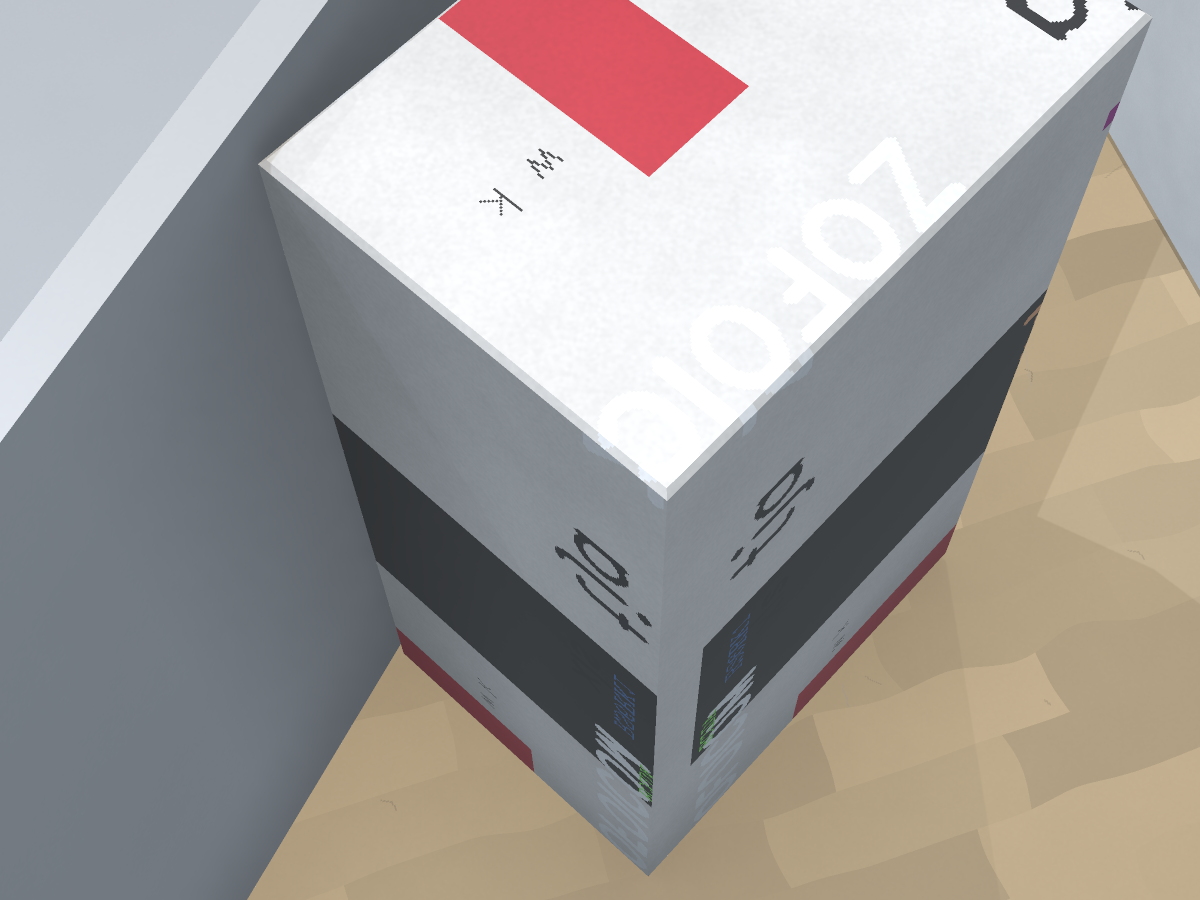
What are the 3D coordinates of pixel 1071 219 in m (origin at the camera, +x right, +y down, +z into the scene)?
(0.067, -0.033, 0.264)

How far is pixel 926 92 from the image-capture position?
0.22m

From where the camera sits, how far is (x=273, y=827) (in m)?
0.34

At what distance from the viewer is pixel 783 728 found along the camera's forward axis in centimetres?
35.5

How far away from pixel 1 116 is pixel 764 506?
0.845 feet

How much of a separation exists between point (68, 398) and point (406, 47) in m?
0.06

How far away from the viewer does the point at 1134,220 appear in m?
0.41

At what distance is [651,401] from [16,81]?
0.898 feet

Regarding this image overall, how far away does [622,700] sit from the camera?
0.27 meters

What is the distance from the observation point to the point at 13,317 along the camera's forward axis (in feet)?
1.30

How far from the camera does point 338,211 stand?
0.21m

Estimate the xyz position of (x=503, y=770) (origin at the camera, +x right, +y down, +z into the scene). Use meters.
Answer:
(-0.018, 0.061, 0.353)

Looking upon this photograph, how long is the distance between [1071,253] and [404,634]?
16.8 cm

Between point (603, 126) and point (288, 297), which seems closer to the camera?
point (603, 126)

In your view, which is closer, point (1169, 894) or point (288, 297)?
point (288, 297)

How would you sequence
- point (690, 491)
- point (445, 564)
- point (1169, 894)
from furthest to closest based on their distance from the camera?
point (1169, 894), point (445, 564), point (690, 491)

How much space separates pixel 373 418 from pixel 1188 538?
0.19 meters

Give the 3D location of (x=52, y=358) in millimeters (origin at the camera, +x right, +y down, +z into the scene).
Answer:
(-59, -10, 199)

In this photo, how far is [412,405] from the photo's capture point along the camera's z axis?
0.24m

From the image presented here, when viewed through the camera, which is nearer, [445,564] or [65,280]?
[65,280]

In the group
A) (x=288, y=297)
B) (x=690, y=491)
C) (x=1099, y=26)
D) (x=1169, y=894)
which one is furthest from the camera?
(x=1169, y=894)

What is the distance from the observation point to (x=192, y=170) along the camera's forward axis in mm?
210

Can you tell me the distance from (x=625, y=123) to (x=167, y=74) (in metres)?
0.23
